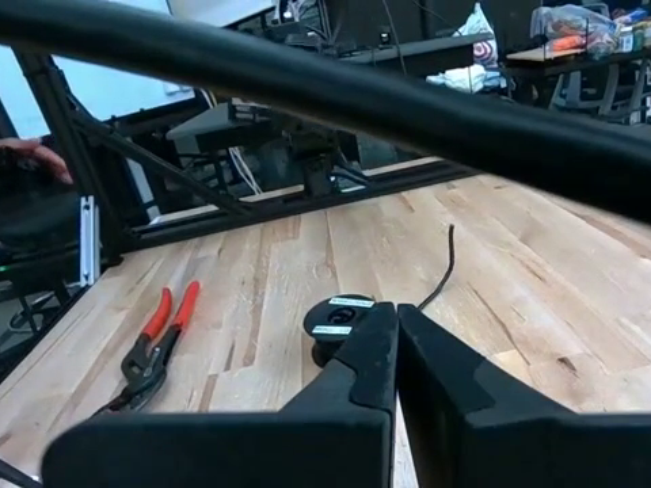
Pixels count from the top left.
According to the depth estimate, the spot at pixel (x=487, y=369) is 68 millimetres from the camera.
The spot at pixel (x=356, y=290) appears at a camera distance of 481 millimetres.
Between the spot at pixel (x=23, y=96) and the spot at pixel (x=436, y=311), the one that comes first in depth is the spot at pixel (x=436, y=311).
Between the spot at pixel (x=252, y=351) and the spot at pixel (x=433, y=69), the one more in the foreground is the spot at pixel (x=252, y=351).
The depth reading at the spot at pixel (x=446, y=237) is 548 millimetres.
